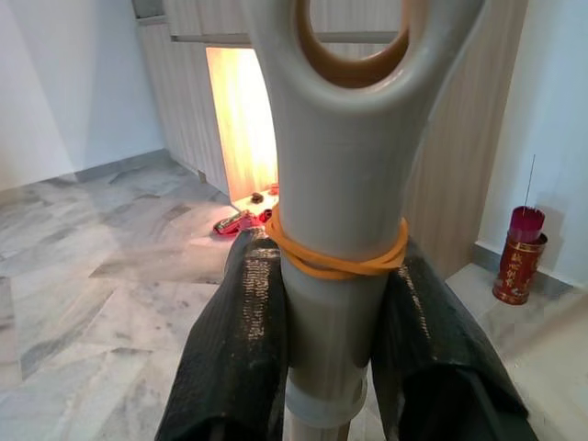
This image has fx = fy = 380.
Operator: Say whether point [282, 236] is located less than 9 centimetres from the camera that shot this. Reply YES or NO.
Robot: YES
Operator: Estimate how far point [342, 358] lies from point [549, 271] in the physical scene.
Robot: Approximately 131.1 centimetres
Operator: ok so point [488, 192] and point [471, 131], which one is further away from the camera in this shot
Robot: Point [488, 192]
Operator: Which one's nearer, point [342, 358] or point [549, 271]?
Robot: Point [342, 358]
Operator: Estimate the distance from the camera to point [366, 23].
Robot: Approximately 84.4 centimetres
Operator: depth of point [151, 373]
Robot: Approximately 100.9 centimetres
Operator: Distance of point [488, 192] relative to point [282, 236]?
Robot: Approximately 130.8 centimetres
